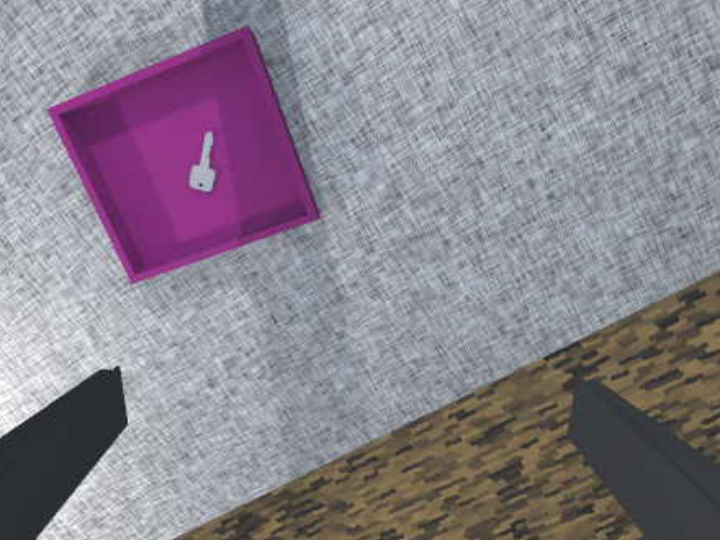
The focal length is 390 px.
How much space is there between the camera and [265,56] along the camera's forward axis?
0.321m

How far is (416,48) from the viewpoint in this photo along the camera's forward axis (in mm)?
325

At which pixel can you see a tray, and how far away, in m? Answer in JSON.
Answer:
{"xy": [159, 149], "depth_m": 0.335}

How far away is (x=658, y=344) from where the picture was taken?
109.2 cm

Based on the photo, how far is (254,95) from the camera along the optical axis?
1.070 ft

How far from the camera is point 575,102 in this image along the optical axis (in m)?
0.343

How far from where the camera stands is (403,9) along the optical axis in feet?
1.036

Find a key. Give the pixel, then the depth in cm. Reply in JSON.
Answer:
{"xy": [203, 167], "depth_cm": 33.8}

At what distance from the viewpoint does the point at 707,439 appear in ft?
3.871

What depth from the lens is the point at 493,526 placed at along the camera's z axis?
1.245m
